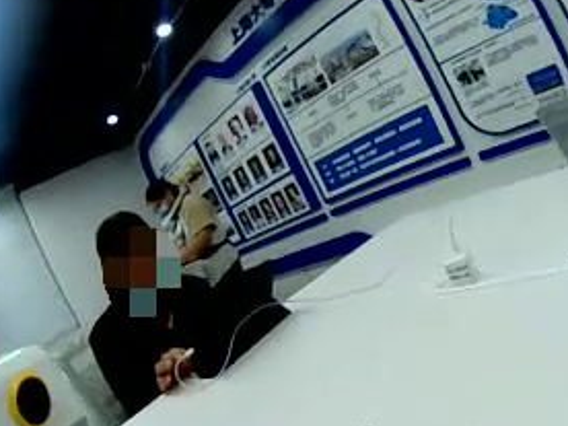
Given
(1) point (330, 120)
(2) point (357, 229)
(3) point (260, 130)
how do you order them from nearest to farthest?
(1) point (330, 120) < (2) point (357, 229) < (3) point (260, 130)

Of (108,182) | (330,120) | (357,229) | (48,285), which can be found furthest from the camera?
(108,182)

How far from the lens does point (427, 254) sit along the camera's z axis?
786mm

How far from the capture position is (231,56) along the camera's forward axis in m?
3.307

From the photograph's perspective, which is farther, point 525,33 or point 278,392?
point 525,33

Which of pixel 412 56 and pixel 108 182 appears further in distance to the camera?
pixel 108 182

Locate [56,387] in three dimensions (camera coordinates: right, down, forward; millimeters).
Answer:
(-116, 80, 181)

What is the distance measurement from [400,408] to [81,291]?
15.386ft

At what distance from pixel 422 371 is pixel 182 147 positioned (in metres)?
4.148

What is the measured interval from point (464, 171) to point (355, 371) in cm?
213.8

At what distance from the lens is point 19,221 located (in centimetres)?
414.3

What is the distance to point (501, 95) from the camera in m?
1.998

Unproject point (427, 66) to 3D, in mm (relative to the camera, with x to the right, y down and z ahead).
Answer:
(759, -839, 2232)

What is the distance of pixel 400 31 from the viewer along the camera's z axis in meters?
2.258

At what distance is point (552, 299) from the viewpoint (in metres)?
0.375

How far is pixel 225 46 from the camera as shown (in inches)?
130.30

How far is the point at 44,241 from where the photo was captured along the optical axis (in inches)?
167.75

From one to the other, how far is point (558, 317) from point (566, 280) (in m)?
0.081

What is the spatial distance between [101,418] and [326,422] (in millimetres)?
1194

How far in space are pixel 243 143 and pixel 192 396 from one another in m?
3.046

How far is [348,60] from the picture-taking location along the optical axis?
2.579 m

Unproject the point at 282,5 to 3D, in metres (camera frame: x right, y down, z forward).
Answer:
(-0.057, -1.444, 2.764)

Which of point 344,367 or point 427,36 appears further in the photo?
point 427,36
